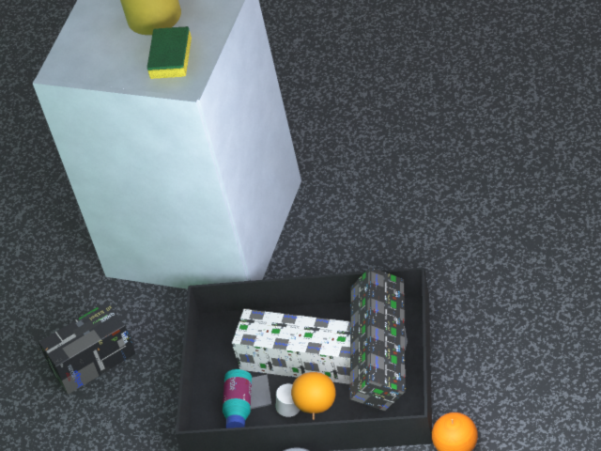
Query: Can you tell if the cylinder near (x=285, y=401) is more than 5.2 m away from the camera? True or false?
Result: false
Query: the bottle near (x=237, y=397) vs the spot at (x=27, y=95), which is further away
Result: the spot at (x=27, y=95)
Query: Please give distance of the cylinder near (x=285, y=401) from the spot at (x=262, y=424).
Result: 0.07 m
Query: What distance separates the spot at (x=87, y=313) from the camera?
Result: 3.10 m
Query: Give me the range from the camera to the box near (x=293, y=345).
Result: 2.99 m
